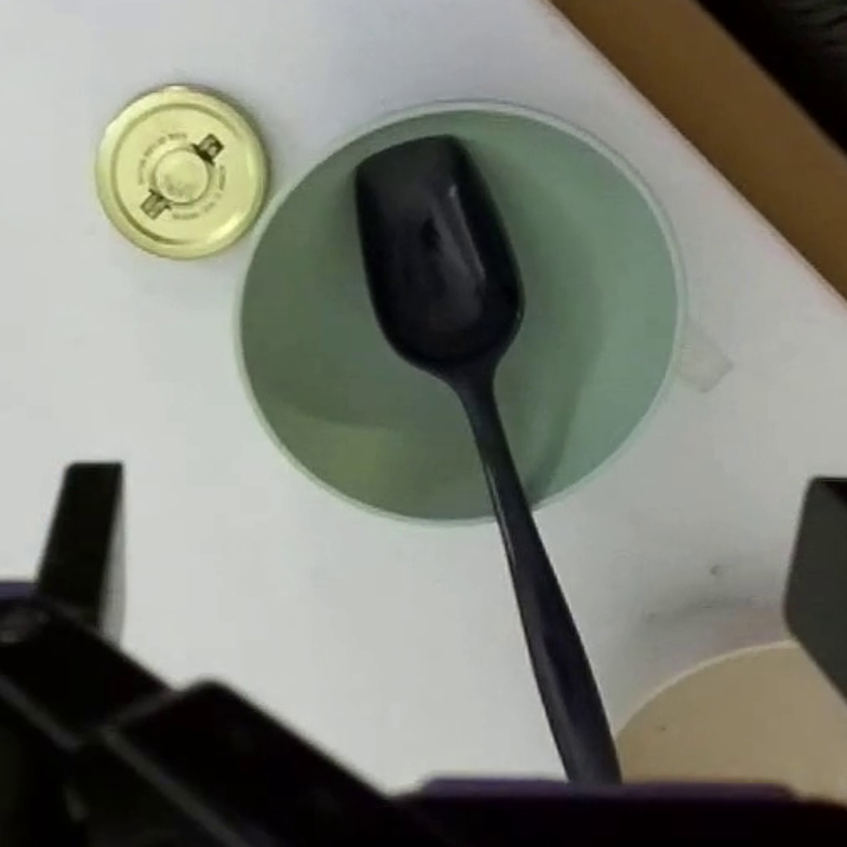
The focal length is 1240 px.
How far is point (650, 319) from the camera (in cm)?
43.1
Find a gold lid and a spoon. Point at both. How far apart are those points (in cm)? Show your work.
Gold lid: at (184, 174), depth ≈ 47.7 cm
Spoon: at (438, 261), depth ≈ 44.2 cm
Difference in the image plane ≈ 10.0 cm
Depth difference = 47.7 - 44.2 = 3.5 cm
Distance = √(difference in the image plane² + depth difference²) = √(10.0² + 3.5²) = 10.6 cm
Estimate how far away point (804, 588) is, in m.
0.16
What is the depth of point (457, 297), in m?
0.44
